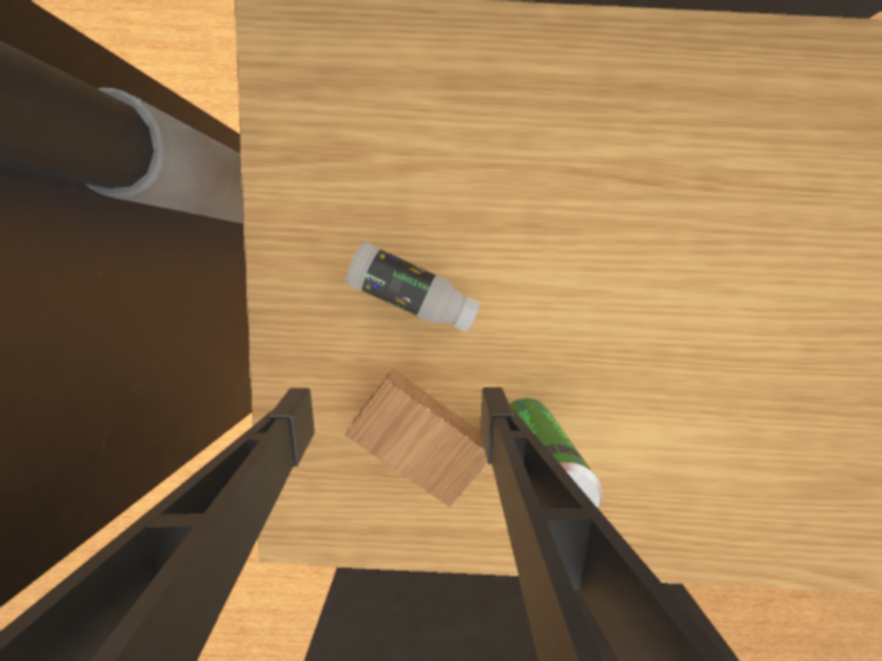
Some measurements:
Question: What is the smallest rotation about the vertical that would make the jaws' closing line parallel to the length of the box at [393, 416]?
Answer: 37 degrees

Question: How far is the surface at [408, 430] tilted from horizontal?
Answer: 0 degrees

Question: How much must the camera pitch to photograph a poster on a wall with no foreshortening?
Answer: 80 degrees

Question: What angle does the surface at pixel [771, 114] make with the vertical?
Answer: 90 degrees

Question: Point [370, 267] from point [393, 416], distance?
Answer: 13.7 cm

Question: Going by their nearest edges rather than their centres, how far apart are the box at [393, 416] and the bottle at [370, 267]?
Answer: 6.2 cm

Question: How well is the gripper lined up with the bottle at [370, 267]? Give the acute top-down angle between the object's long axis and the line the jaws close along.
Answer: 24 degrees

